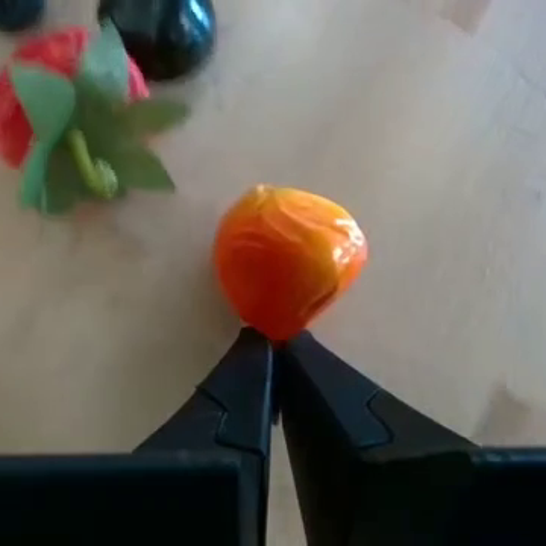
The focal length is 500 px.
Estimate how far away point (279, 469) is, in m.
0.109
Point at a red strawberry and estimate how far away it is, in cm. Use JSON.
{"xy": [58, 112], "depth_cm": 8.4}
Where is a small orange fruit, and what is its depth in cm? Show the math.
Pixel: (288, 260)
Endpoints: (229, 303), (336, 204)
Size in pixels = √((336 - 229)² + (303 - 204)²) = 146 px
True size ≈ 2.9 cm
Distance = focal length · true size / size in pixels = 500 · 2.9 / 146 = 9.9 cm
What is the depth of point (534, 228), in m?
0.127
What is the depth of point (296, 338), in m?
0.098
